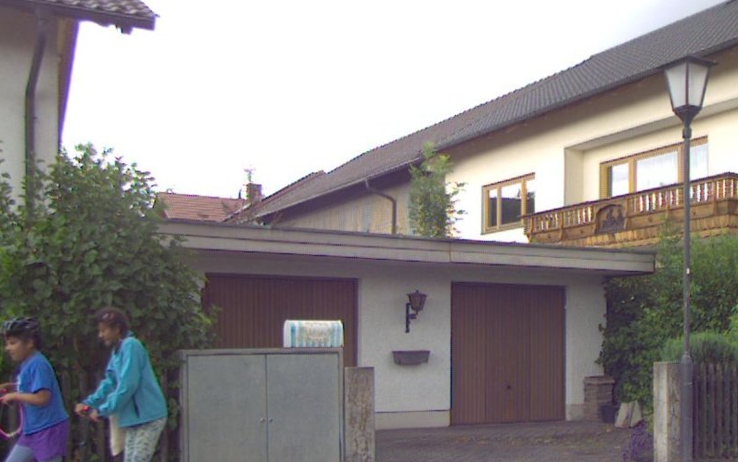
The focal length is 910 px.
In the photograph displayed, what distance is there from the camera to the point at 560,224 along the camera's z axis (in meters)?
20.9

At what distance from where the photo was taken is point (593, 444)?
438 inches

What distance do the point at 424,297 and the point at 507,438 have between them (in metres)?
3.36

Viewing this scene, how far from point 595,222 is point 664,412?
10.8m

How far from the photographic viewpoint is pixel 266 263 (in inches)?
533

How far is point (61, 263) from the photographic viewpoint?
23.2 ft

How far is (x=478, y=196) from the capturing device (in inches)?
1023

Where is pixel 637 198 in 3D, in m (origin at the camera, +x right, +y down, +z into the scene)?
(5.52, -0.64, 18.46)

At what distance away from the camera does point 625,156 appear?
840 inches

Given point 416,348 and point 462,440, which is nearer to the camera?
point 462,440

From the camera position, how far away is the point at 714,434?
961 cm

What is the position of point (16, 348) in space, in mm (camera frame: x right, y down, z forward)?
(-2271, 742, 6086)

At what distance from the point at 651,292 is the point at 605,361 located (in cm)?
203

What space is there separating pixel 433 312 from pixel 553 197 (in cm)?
902

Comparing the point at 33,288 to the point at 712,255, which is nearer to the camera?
the point at 33,288

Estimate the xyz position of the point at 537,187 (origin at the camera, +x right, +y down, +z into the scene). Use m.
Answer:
(4.34, -1.06, 23.33)

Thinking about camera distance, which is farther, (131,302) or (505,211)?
(505,211)

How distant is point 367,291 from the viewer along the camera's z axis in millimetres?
14181

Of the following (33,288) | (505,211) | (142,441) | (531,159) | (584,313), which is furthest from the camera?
(505,211)

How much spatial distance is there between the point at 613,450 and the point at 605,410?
504cm

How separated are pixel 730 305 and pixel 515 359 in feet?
12.4

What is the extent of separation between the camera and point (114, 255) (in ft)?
23.9

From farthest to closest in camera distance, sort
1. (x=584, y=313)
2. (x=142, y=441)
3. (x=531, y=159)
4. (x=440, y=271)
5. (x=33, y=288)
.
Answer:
1. (x=531, y=159)
2. (x=584, y=313)
3. (x=440, y=271)
4. (x=33, y=288)
5. (x=142, y=441)
